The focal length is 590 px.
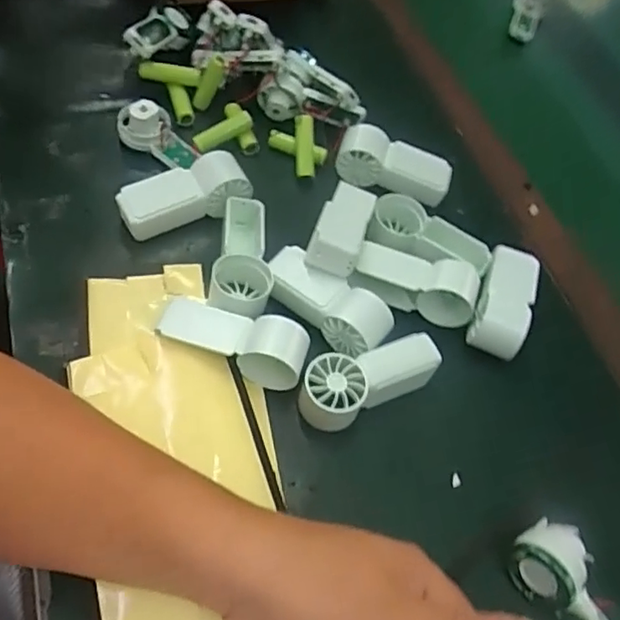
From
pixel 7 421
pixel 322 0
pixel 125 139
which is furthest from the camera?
pixel 322 0

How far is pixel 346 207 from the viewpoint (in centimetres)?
41.9

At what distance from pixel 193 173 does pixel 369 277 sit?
149 mm

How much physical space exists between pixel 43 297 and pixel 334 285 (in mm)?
198

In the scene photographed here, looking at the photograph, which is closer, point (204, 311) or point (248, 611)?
point (248, 611)

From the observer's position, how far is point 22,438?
0.905 feet

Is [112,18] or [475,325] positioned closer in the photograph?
[475,325]

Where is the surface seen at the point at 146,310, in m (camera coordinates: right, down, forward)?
(-0.109, 0.000, 0.391)

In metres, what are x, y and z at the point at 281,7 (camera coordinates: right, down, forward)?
(-0.029, -0.314, 0.611)

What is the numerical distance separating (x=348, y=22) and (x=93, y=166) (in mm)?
365

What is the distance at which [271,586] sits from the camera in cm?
23.2

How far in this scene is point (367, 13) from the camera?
2.176 feet

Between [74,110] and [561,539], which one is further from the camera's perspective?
[74,110]

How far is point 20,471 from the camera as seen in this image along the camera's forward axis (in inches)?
10.87

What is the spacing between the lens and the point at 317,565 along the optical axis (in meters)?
0.235

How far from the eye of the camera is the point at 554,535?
336 mm

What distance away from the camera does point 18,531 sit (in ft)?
0.923

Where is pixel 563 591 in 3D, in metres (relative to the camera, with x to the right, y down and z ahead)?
(0.139, 0.154, 0.323)

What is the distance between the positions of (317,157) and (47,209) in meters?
0.216

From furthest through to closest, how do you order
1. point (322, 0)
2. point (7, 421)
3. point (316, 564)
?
point (322, 0)
point (7, 421)
point (316, 564)

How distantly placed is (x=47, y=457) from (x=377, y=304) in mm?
219

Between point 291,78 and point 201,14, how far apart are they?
10.2cm

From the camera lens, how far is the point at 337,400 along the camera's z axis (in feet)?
1.157
